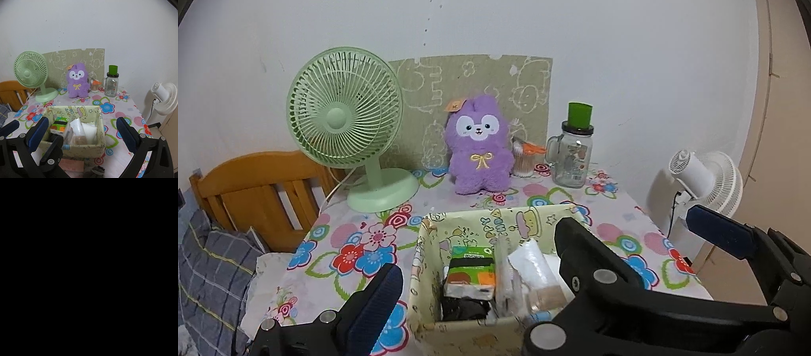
I'm checking: pixel (78, 64) further than 100 centimeters from the camera? Return a boolean. -> false
Pixel (126, 149) closer than the pink block located at (72, 165)? Return a boolean. -> false
Pixel (120, 60) closer than 40 centimeters to the lens? Return a boolean. -> false
depth of pixel (84, 148)
Reply in plain English. -> Measured from the camera, pixel (84, 148) is 15.3 centimeters away.
Quick one: depth of pixel (81, 43)? Reply in plain English. -> From the lens, pixel (81, 43) is about 49.5 centimeters away.
